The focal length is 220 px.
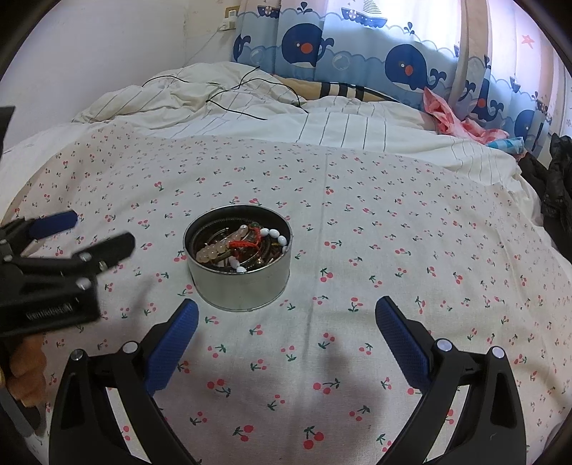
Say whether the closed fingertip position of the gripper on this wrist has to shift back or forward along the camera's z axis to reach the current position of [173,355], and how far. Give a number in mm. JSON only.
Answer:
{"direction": "back", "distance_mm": 58}

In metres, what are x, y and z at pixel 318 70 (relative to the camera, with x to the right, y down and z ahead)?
(0.137, -0.755, 0.760)

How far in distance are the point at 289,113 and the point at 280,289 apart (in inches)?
22.51

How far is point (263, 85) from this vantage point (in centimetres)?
74.6

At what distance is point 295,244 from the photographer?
0.777ft

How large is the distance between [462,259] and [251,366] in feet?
0.874

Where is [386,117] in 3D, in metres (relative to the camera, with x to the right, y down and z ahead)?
(0.367, -0.455, 0.668)

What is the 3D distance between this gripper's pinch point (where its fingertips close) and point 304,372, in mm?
61

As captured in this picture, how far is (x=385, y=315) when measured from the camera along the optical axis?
0.093m

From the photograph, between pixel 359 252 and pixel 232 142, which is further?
pixel 232 142

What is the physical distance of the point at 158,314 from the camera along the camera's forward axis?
162 millimetres

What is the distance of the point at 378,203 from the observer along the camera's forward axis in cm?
30.3

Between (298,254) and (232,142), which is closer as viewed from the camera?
(298,254)

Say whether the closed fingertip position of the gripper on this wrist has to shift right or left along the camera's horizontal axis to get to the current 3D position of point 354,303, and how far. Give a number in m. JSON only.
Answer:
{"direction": "right", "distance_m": 0.056}

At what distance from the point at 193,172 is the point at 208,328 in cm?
25.9

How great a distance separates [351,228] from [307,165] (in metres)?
0.167

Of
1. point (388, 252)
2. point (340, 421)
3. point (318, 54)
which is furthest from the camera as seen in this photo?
point (318, 54)

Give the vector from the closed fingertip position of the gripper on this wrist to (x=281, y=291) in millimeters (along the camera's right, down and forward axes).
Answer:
(-7, 8, 61)

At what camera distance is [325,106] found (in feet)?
2.307

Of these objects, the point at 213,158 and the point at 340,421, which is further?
the point at 213,158

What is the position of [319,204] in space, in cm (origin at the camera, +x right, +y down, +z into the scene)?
(4.3, -4.8, 29.1)

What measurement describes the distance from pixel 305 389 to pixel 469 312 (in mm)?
180

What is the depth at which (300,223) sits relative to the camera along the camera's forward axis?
0.264 metres

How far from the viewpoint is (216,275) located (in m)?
0.155

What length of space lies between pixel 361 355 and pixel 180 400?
143 mm

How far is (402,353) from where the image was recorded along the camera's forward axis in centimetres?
7.2

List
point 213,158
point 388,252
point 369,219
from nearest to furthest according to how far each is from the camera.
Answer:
1. point 388,252
2. point 369,219
3. point 213,158
